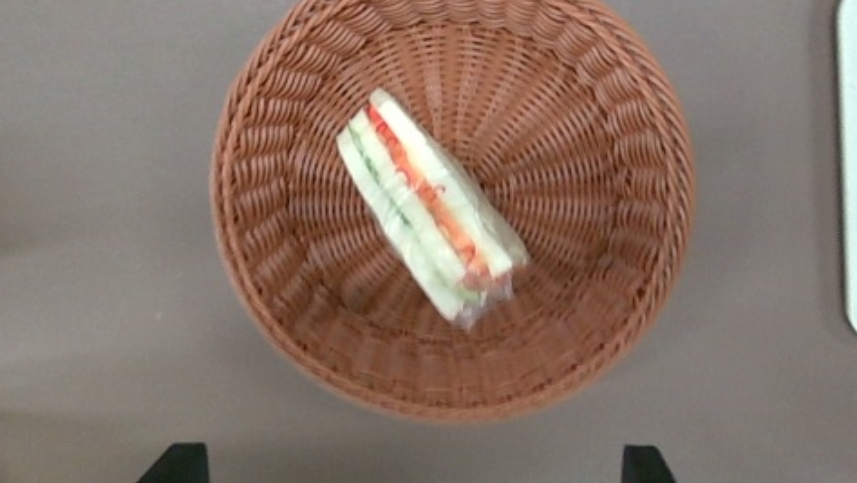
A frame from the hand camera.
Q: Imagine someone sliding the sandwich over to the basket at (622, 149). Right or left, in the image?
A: Right.
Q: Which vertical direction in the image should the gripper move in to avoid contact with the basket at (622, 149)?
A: Down.
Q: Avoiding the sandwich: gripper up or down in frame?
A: Down.
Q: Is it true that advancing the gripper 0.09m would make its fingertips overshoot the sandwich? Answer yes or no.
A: No.
